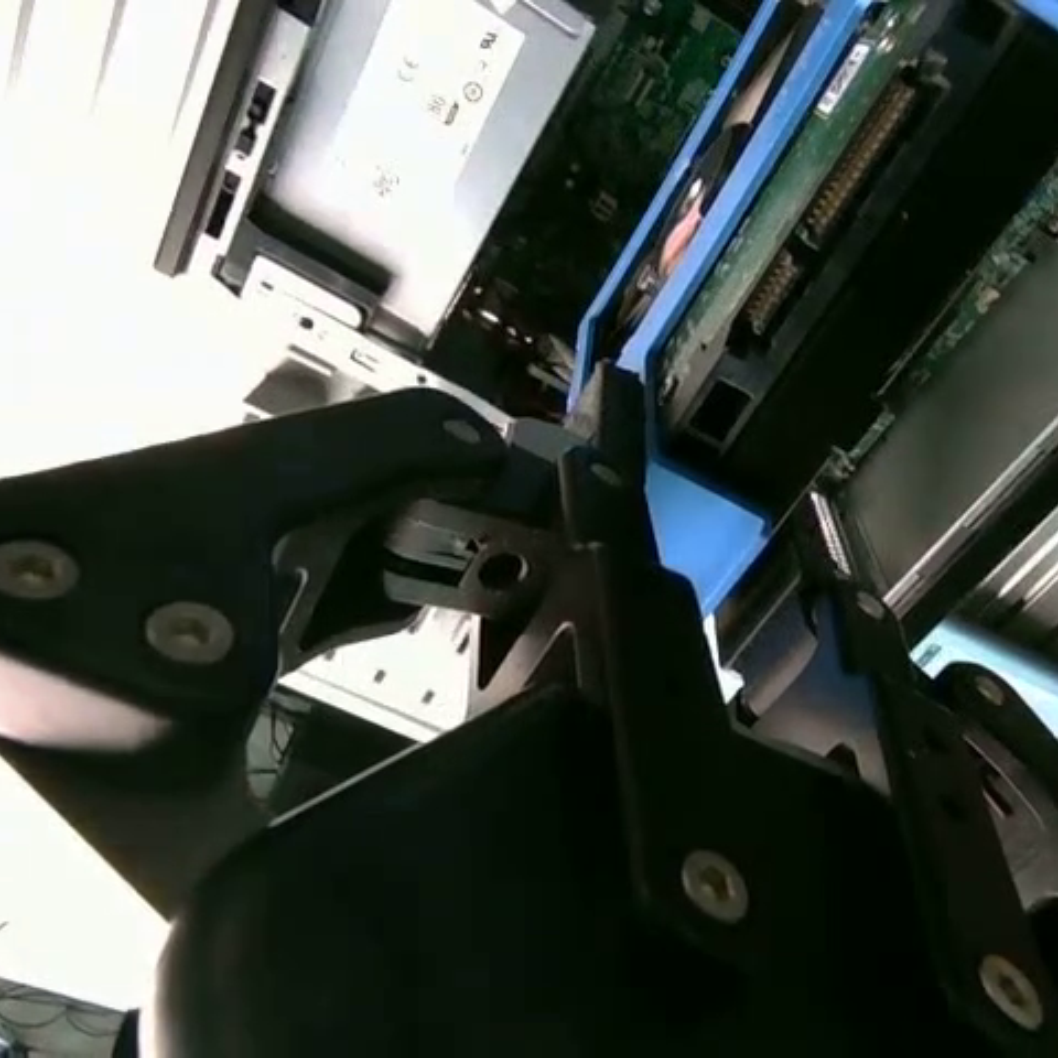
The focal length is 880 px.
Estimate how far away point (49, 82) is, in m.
0.443
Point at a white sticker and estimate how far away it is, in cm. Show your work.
Location: (441, 60)
Endpoints: (364, 76), (484, 127)
Span in pixels = √((484 - 364)² + (127 - 76)²) = 130 px
Real span ≈ 4.4 cm
Depth = focal length × real span / span in pixels = 880 × 4.4 / 130 = 29.8 cm
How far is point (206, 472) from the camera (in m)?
0.084
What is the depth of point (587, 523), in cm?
10.3
